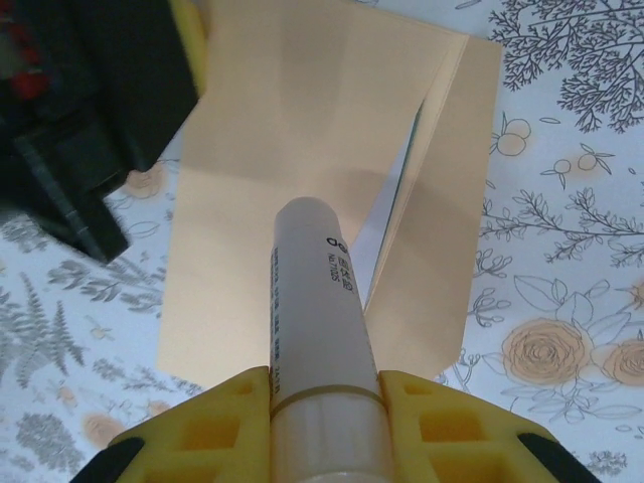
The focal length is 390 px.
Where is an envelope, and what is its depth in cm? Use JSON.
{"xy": [320, 85], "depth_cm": 16.5}
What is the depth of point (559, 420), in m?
0.202
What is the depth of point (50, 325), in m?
0.252
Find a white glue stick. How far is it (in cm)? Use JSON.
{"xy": [329, 427], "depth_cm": 7.0}
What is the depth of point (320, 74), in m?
0.163
